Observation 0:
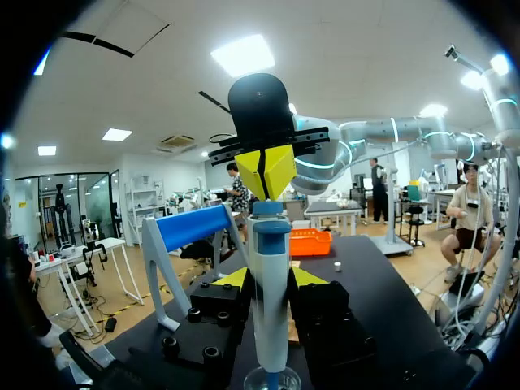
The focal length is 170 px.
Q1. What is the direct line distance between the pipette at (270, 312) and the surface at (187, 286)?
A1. 2.20m

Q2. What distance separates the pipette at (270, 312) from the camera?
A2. 0.09m

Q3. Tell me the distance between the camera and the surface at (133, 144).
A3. 3.09m

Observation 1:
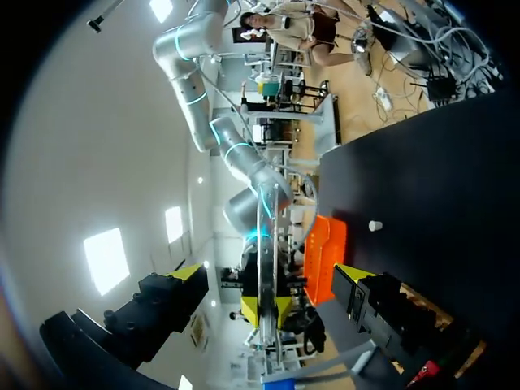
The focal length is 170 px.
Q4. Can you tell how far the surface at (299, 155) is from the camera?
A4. 3.93m

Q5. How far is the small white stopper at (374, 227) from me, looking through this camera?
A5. 0.31m

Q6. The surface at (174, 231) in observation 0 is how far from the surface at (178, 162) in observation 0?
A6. 5.94m

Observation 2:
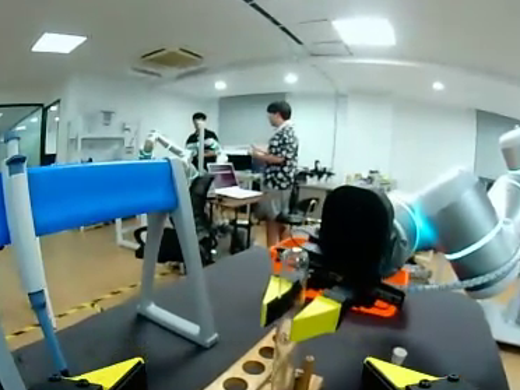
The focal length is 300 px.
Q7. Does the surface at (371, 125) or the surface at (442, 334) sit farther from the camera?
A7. The surface at (371, 125)

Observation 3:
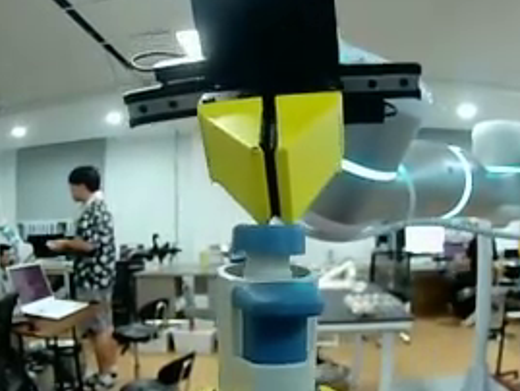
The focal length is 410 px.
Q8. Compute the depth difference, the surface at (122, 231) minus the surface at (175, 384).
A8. 3.62m

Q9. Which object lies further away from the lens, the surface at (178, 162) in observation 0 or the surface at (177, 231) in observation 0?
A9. The surface at (178, 162) in observation 0

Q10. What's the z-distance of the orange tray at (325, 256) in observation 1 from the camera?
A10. 0.46m

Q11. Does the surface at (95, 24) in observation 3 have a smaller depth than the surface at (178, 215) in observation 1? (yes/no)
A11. Yes

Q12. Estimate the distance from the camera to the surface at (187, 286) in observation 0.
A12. 1.79m

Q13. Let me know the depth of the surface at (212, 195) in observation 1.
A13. 5.02m

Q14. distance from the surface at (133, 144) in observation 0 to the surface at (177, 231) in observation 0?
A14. 4.47m

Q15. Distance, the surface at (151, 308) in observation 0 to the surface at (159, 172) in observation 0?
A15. 4.41m

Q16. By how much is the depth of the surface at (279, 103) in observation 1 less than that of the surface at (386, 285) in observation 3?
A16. 2.02m

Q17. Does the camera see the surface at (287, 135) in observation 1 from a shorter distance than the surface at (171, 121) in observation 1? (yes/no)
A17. No

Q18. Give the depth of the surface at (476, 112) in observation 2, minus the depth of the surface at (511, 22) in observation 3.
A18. 1.48m

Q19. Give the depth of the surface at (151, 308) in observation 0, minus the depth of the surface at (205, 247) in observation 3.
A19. -3.97m

